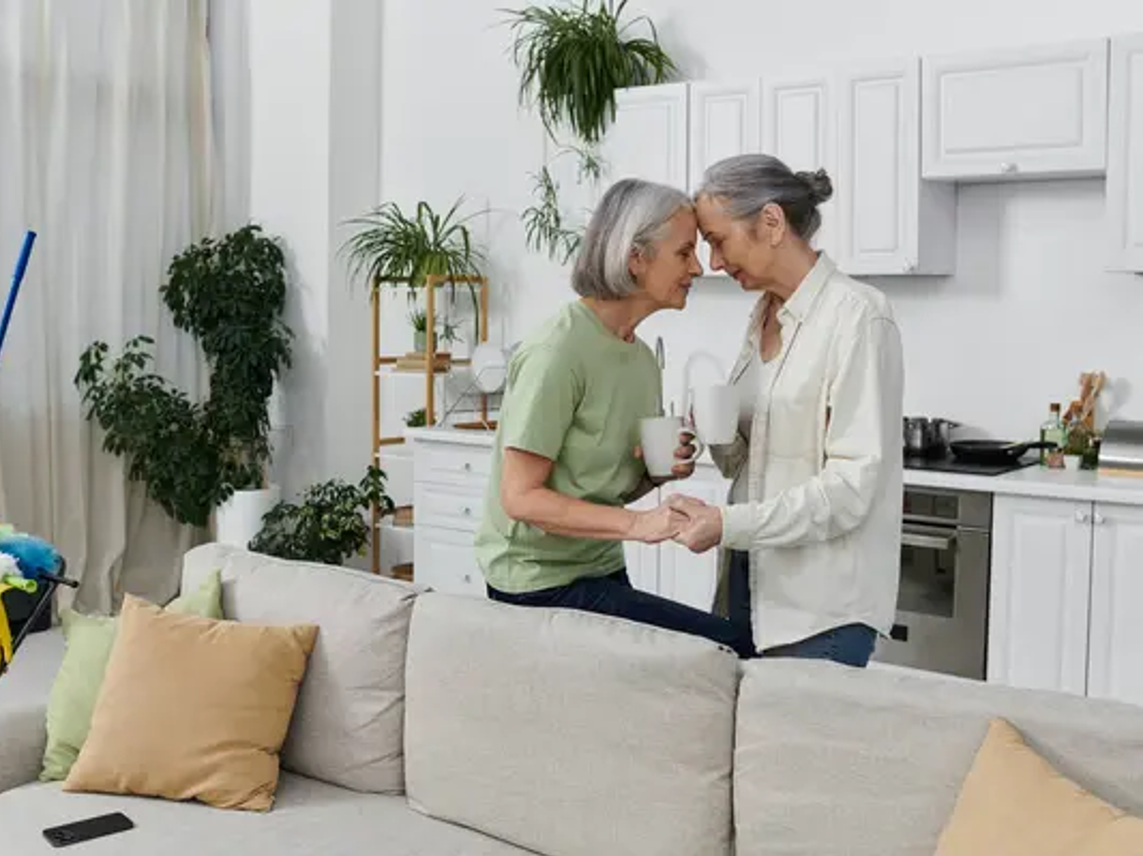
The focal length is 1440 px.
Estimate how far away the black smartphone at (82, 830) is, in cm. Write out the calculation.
Edges: (46, 840), (131, 818)
Actual size across the line of sight ≈ 15.7 cm
Size in pixels = √((131 - 46)² + (840 - 818)²) = 88 px
Depth = focal length · actual size / size in pixels = 1440 · 15.7 / 88 = 256.9 cm
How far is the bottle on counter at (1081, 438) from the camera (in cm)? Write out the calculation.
Edges: (1089, 411), (1085, 469)
Actual size across the line of sight ≈ 18.5 cm
Size in pixels = √((1089 - 1085)² + (469 - 411)²) = 58 px
Depth = focal length · actual size / size in pixels = 1440 · 18.5 / 58 = 459.3 cm
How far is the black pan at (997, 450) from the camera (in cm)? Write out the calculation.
Edges: (950, 445), (1057, 447)
Actual size across the line of sight ≈ 33.6 cm
Size in pixels = √((1057 - 950)² + (447 - 445)²) = 107 px
Depth = focal length · actual size / size in pixels = 1440 · 33.6 / 107 = 452.2 cm
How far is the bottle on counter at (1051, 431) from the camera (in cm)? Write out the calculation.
Edges: (1051, 402), (1051, 467)
Actual size across the line of sight ≈ 20.7 cm
Size in pixels = 467 - 402 = 65 px
Depth = focal length · actual size / size in pixels = 1440 · 20.7 / 65 = 458.6 cm
